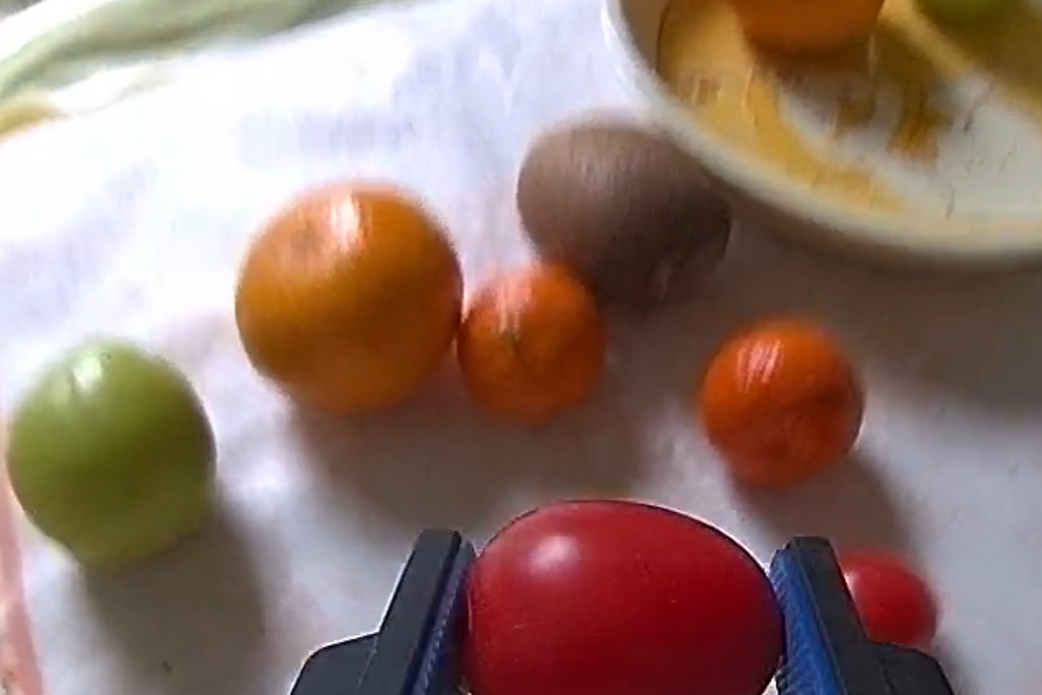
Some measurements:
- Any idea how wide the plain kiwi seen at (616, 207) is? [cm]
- about 6 cm
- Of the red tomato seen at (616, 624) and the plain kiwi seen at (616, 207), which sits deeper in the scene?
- the plain kiwi
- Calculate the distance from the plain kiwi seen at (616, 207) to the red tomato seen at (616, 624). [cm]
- about 17 cm
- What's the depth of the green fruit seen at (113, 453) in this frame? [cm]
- about 20 cm
